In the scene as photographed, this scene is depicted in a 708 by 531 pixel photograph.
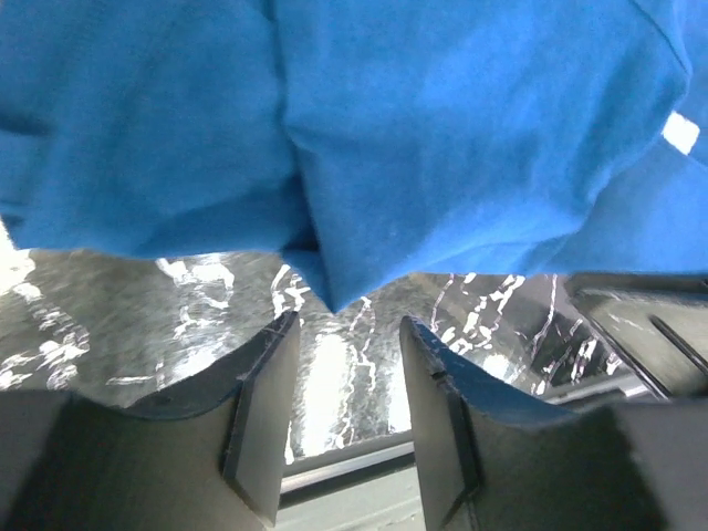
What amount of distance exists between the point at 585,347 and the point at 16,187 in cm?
39.4

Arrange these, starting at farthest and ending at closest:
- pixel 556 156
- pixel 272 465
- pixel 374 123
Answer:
pixel 556 156
pixel 374 123
pixel 272 465

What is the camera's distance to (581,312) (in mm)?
224

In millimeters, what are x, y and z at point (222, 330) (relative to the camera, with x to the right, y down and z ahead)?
(-58, 26, 188)

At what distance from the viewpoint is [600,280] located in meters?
0.227

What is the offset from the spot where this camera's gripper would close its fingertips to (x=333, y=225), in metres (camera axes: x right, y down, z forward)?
(-0.006, -0.036, 0.009)

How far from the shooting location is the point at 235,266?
0.176 meters

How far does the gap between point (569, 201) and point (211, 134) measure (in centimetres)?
17.2

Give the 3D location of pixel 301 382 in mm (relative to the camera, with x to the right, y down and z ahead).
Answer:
(-28, 59, 226)

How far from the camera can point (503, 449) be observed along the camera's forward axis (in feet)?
0.169

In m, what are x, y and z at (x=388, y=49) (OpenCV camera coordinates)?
(0.012, -0.078, 0.151)

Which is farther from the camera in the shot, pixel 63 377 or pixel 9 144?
pixel 63 377

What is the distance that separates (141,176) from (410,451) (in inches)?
10.54

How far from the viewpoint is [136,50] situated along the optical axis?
0.117 m

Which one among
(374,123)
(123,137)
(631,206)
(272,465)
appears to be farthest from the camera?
(631,206)

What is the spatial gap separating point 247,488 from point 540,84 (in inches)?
7.33

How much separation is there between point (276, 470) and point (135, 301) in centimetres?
9.2

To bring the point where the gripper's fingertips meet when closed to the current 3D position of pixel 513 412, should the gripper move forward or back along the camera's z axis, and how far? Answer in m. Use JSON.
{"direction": "back", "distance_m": 0.078}

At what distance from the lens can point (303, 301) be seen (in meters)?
0.201

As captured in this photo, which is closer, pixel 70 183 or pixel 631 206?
pixel 70 183

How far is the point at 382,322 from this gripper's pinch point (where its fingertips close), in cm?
8.5

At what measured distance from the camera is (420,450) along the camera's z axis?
111 mm

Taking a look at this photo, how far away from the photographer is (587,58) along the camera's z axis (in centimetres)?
18.1

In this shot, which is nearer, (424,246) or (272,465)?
(272,465)

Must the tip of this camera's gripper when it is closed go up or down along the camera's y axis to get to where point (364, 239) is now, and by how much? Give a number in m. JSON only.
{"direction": "up", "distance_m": 0.030}

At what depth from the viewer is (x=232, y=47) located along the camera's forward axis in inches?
5.06

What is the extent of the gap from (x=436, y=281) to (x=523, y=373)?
15.3 cm
